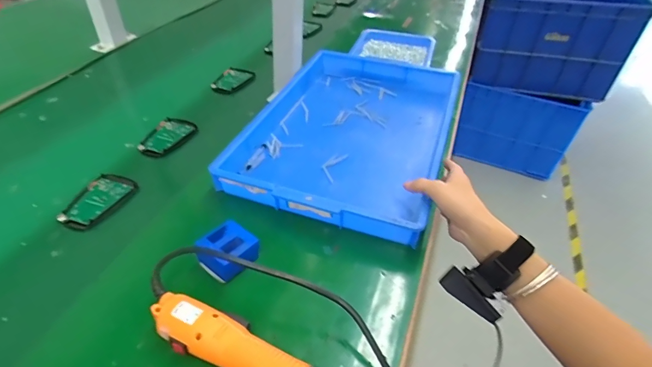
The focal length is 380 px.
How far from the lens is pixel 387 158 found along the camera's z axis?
590mm

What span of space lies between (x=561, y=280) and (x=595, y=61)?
1.398 meters

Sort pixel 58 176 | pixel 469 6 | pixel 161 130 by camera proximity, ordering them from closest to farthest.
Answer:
pixel 58 176, pixel 161 130, pixel 469 6

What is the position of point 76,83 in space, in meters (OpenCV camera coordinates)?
(-0.495, -0.199, 0.757)

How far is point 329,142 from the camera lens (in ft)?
2.015

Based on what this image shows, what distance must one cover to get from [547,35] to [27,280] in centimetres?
155.7

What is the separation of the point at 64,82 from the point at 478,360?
118.1 centimetres

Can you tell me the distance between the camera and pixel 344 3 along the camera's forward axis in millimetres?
1146

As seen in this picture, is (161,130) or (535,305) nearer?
(535,305)

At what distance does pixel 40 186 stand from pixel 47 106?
0.246 m

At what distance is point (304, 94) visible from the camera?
2.355 feet

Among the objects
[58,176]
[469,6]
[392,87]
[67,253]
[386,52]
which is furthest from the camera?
[469,6]

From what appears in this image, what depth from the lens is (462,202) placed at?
0.425 metres

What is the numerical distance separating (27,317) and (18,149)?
0.310 m

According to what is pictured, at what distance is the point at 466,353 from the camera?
1055mm

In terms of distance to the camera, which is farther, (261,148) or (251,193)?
(261,148)

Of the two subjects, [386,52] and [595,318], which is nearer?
[595,318]

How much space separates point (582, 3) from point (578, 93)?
0.441 m

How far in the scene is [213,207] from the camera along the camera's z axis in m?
0.517

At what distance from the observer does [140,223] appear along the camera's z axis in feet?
1.623

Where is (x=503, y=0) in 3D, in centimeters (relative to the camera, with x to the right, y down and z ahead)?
(61.3, -63.2, 131.8)

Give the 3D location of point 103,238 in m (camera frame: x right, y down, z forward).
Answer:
(-0.277, 0.068, 0.476)

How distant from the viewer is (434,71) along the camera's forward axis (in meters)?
0.741
